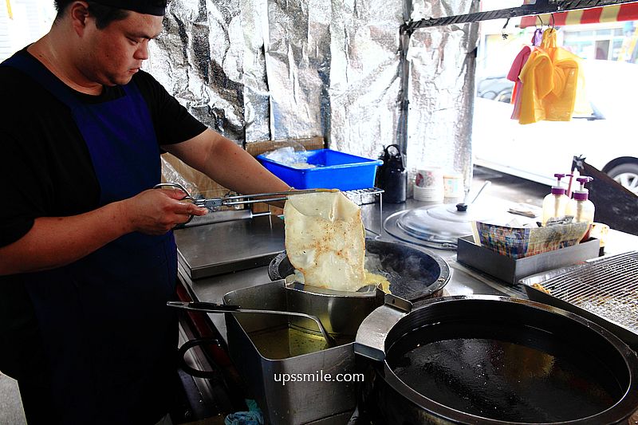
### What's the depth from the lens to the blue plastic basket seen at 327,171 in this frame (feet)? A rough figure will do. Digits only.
7

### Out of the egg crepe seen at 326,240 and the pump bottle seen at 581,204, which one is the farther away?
pump bottle

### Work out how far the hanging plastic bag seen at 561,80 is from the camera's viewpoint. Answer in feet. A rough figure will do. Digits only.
7

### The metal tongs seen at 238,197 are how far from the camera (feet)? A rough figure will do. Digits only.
5

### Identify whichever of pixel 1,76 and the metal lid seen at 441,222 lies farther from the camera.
metal lid seen at 441,222

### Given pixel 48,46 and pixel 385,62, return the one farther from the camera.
pixel 385,62

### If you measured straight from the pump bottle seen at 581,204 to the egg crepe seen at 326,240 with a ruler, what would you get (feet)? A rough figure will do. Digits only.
3

